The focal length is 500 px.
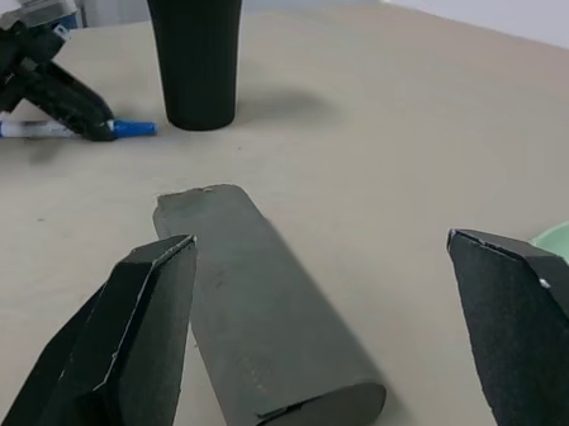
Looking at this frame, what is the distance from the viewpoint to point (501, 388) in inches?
3.25

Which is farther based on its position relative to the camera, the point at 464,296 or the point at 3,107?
the point at 3,107

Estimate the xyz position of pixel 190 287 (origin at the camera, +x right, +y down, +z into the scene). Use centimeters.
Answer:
(-1.8, 1.4, 9.7)

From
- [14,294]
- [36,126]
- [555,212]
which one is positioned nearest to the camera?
[14,294]

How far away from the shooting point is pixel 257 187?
343 mm

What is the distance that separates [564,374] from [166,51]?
371 millimetres

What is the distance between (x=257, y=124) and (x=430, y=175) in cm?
15.1

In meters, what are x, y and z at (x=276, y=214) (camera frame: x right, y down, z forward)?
(-0.005, 0.001, 0.315)

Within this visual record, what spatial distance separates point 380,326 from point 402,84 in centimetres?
35.1

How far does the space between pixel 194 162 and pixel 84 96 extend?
10.7cm

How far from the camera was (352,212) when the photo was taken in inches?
12.61

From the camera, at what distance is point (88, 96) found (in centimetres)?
38.5

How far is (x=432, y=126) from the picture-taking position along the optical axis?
0.439m

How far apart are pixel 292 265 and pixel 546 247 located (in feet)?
0.409

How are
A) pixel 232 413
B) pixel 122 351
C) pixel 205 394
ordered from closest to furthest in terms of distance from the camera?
pixel 122 351 < pixel 232 413 < pixel 205 394

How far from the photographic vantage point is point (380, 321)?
0.797 feet

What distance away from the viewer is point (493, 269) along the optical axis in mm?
85

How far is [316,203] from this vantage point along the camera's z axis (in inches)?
12.84

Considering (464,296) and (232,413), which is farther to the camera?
(232,413)

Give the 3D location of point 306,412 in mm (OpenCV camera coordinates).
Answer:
(7, 69, 174)

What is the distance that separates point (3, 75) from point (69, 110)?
51 mm

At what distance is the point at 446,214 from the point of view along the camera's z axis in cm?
32.2

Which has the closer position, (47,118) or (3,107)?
(3,107)
